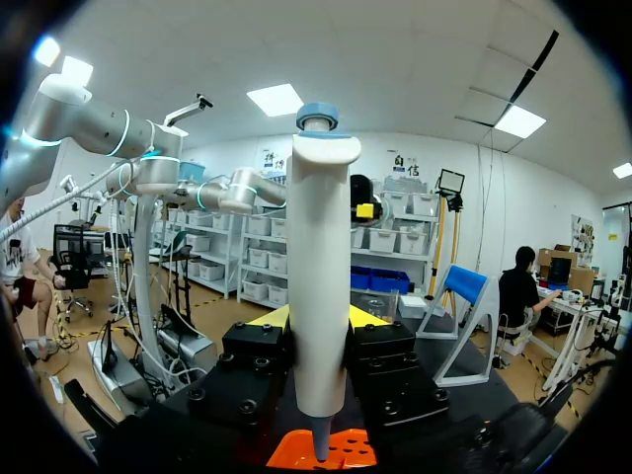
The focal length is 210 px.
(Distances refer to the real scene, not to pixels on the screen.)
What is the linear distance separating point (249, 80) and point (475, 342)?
13.105 feet

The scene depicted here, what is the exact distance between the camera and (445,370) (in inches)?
12.56

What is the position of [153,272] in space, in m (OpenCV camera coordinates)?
(-2.945, 0.732, 2.764)

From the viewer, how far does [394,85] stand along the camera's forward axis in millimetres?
1652

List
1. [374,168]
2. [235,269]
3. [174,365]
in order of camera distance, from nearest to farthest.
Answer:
[174,365]
[374,168]
[235,269]

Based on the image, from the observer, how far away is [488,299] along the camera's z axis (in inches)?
12.09

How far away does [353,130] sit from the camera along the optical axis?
283.3cm

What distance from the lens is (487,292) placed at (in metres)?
0.309

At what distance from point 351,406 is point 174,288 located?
3.153 m

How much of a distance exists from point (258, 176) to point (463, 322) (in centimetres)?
299.6

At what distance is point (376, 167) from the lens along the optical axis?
2.692 metres

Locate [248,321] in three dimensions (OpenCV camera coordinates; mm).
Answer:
(-810, 1025, 2099)

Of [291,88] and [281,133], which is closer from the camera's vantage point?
[291,88]

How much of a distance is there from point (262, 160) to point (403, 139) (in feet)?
7.331

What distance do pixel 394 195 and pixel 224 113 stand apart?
262.5 centimetres

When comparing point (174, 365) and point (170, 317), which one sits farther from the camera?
point (170, 317)

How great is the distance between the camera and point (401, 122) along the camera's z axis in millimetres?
2360

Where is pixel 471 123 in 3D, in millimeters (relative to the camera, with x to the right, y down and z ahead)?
(1907, -1344, 1847)

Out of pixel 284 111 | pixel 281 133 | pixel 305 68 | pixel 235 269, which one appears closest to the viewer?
pixel 305 68

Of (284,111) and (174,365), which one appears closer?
(174,365)

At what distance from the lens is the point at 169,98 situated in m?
1.861

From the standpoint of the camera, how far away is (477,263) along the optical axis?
2180 mm

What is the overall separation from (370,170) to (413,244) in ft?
4.009
